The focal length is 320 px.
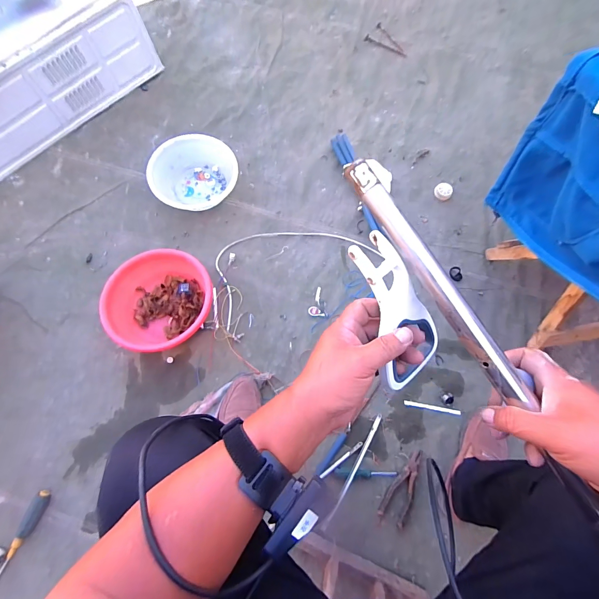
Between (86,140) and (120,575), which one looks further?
(86,140)

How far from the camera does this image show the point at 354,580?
67.2 cm

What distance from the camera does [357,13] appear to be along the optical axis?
1.18 metres

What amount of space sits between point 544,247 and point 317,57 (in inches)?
39.29

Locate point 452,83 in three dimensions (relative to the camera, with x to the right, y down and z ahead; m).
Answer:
(0.532, -0.753, 1.118)

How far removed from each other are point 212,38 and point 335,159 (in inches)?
25.33

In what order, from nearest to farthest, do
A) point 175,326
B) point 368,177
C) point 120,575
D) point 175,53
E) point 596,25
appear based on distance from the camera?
1. point 120,575
2. point 368,177
3. point 175,326
4. point 175,53
5. point 596,25

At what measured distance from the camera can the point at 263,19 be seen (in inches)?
45.82

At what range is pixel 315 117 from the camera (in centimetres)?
105.2

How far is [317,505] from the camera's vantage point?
72.0 centimetres

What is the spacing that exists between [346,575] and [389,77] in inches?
56.48

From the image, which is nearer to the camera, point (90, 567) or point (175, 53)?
point (90, 567)

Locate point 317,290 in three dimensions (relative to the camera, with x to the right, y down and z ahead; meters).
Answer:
(0.050, -0.025, 0.893)

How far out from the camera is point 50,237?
92.4cm

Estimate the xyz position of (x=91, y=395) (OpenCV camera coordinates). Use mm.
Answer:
(-526, 243, 813)

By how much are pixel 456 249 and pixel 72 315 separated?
1.07 m

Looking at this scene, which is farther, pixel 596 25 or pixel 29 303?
pixel 596 25

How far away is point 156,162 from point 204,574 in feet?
3.18

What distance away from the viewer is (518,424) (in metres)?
0.27

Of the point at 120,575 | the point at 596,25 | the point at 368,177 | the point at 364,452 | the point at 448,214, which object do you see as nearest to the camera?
the point at 120,575

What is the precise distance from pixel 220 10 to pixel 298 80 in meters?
0.44

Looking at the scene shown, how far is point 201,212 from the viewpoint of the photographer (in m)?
0.95

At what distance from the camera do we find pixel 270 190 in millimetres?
988
